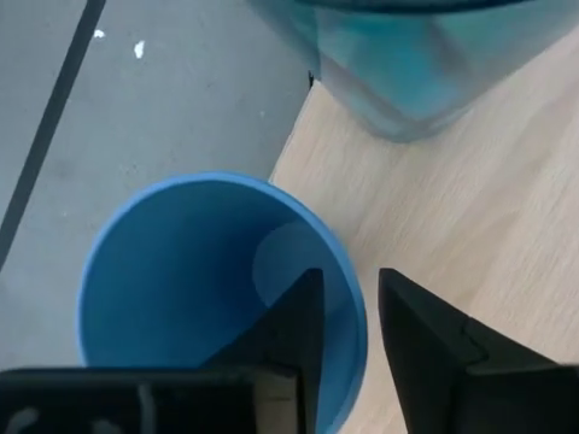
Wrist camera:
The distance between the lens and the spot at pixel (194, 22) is 131.2 cm.
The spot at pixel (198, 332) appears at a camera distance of 15.1 cm.
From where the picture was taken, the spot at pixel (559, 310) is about 16.9 cm away.
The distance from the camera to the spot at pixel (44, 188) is 147.1 cm.
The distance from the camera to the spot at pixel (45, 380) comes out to 3.6 cm.
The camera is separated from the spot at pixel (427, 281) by 18.4 cm.
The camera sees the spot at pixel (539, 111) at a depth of 17.1 cm.
